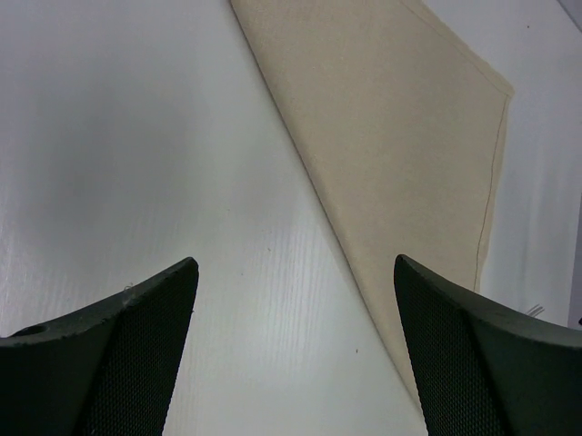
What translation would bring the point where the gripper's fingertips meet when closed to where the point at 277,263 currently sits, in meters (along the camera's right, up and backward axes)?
(-0.012, -0.013, -0.113)

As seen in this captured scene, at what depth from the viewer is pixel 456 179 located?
39.3 cm

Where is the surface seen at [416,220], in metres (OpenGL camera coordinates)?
(0.119, 0.000, -0.354)

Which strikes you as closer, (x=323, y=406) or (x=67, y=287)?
(x=67, y=287)

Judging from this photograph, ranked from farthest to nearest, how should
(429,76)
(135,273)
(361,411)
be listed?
(429,76)
(361,411)
(135,273)

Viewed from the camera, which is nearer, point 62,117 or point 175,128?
point 62,117

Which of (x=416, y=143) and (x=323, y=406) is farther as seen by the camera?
(x=416, y=143)

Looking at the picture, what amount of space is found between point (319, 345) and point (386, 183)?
0.153 m

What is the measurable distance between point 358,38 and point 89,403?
0.306 meters

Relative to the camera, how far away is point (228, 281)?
24.0cm

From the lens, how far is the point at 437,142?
369 mm

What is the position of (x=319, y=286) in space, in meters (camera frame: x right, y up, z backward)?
(0.019, -0.053, -0.287)

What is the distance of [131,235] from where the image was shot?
0.663 ft

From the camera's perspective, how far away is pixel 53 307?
0.182 m

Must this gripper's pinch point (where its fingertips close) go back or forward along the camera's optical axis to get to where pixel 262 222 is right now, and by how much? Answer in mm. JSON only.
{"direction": "forward", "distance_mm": 103}

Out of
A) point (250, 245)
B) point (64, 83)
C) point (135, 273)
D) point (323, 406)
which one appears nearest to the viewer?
point (64, 83)

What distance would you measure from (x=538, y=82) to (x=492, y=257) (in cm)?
27.3

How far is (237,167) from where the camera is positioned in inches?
9.41

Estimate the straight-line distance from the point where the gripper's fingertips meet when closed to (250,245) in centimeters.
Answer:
10.3

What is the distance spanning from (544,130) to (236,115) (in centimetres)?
51.3

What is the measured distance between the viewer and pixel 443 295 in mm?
101

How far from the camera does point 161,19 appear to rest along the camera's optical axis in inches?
8.06

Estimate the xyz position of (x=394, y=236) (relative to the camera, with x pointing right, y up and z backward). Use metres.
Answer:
(0.092, -0.015, -0.336)

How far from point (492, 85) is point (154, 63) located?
400 mm

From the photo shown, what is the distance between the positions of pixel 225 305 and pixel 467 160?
32.2 centimetres

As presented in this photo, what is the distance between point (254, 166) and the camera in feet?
0.807

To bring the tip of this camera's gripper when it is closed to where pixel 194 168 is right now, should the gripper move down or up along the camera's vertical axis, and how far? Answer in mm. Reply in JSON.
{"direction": "up", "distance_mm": 51}
